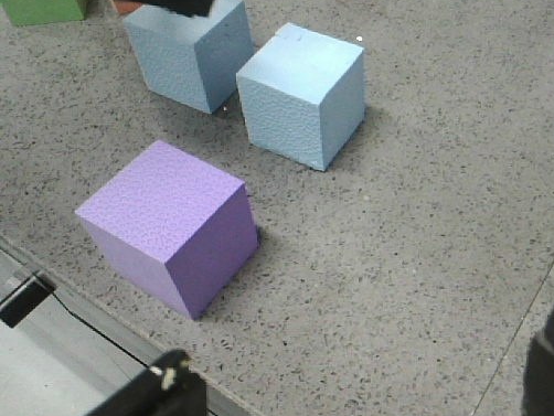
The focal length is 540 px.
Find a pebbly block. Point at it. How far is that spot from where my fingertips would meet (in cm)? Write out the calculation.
Where the fingertips would meet: pixel (363, 385), depth ≈ 11.7 cm
Pebbly block: pixel (190, 56), depth ≈ 36.0 cm
Ahead = object depth − fingertip depth = 36.0 − 11.7 = 24.3 cm
Right of the fingertips ≈ -10.8 cm
Down from the fingertips ≈ -15.0 cm
Straight-line distance = √(ahead² + right² + down²) = √(24.3² + (-10.8)² + (-15.0)²) = 30.5 cm
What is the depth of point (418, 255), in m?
0.328
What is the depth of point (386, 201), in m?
0.352
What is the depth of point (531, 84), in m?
0.419
